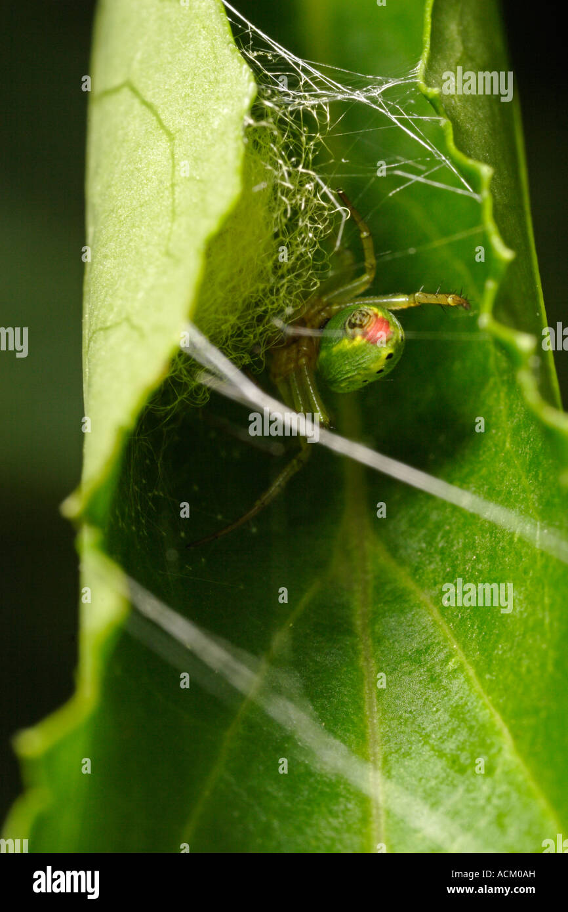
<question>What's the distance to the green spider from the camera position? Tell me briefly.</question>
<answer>Depth: 5 cm.</answer>
